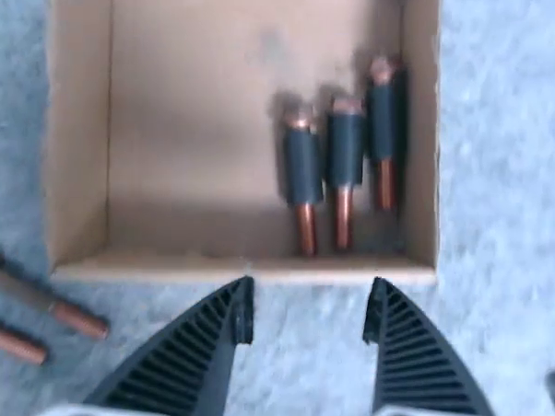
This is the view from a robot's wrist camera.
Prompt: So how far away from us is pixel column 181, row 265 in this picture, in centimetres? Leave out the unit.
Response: 17.5

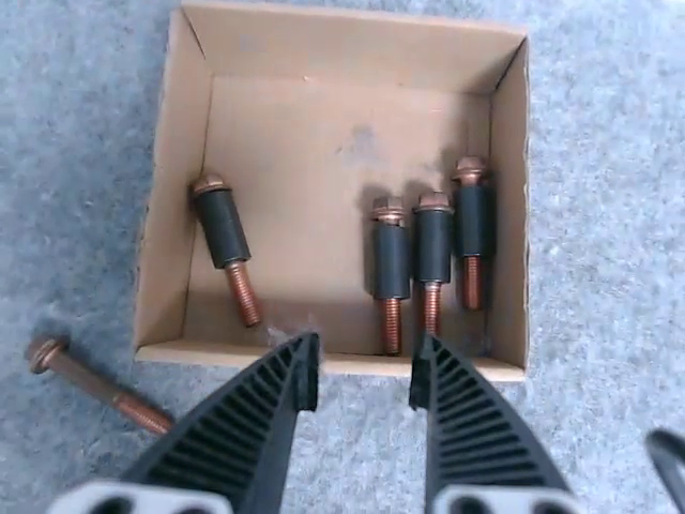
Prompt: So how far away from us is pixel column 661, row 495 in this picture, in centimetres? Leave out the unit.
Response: 23.0

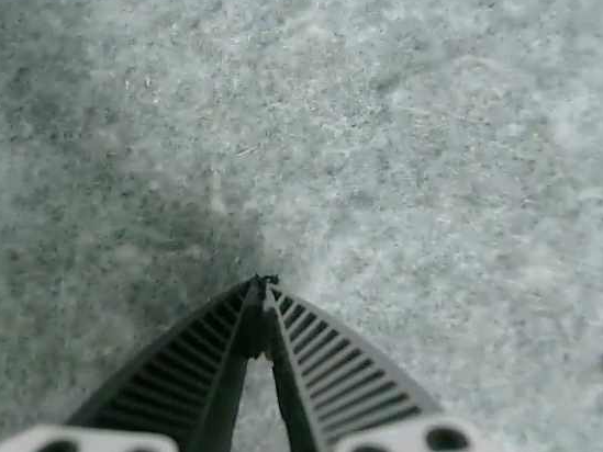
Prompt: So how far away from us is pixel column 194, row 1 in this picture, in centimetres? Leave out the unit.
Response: 13.9

